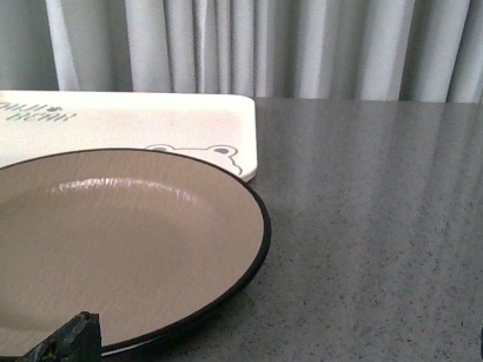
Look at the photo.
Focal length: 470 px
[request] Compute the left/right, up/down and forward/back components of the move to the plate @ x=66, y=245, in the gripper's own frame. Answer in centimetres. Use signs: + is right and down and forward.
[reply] (-12.9, 10.4, 19.1)
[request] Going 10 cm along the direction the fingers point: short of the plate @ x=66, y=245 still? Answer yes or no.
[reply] Yes.
